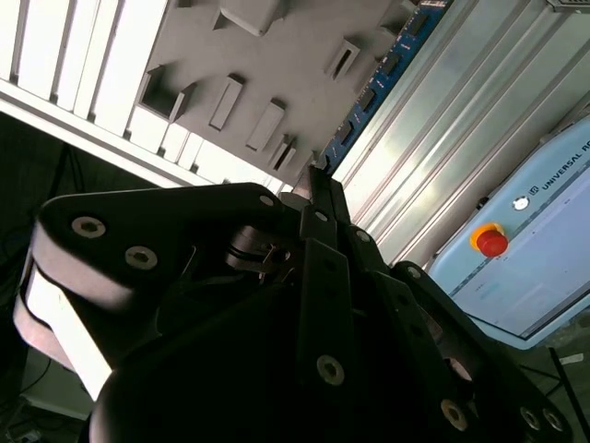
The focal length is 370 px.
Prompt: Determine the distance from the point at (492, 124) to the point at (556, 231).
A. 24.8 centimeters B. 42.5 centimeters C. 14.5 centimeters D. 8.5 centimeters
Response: C

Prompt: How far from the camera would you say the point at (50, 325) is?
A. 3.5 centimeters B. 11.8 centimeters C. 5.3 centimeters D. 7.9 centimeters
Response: D

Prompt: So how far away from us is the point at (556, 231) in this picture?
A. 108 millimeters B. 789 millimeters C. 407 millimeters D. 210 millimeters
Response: C

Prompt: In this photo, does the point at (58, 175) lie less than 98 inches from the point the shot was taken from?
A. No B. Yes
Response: B

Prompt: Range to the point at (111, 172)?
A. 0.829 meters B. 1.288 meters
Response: B

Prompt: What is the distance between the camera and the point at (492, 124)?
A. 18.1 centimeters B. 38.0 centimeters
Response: B

